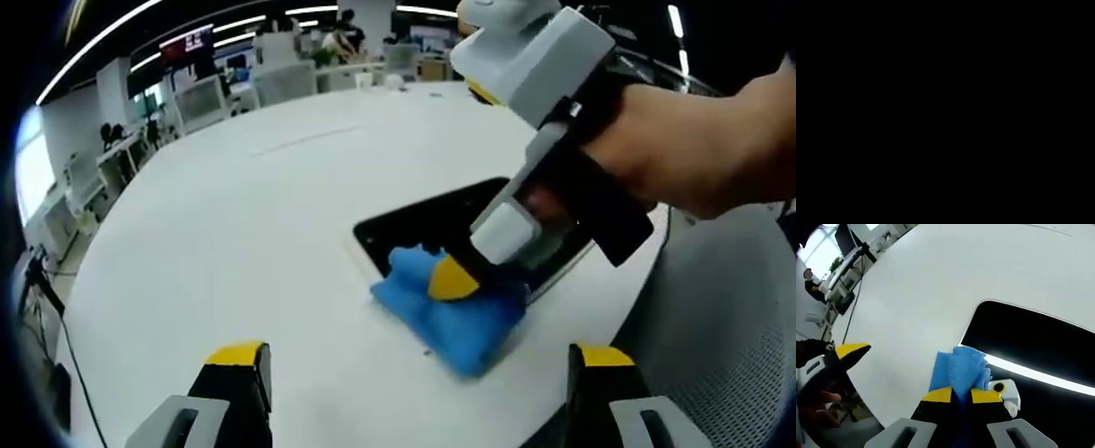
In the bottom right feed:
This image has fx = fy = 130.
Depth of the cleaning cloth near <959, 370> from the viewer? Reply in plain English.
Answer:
Depth: 107 millimeters.
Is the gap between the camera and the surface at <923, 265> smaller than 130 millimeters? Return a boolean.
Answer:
False
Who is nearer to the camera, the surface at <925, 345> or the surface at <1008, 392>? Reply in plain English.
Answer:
Pretty sure it's the surface at <1008, 392>.
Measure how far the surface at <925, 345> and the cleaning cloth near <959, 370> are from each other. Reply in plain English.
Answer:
Just about 84 millimeters.
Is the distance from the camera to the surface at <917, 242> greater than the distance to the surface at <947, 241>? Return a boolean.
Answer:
True
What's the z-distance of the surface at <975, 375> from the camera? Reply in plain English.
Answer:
Roughly 108 millimeters from the viewpoint.
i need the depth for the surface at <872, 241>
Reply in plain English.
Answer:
Estimated at 3104 millimeters.
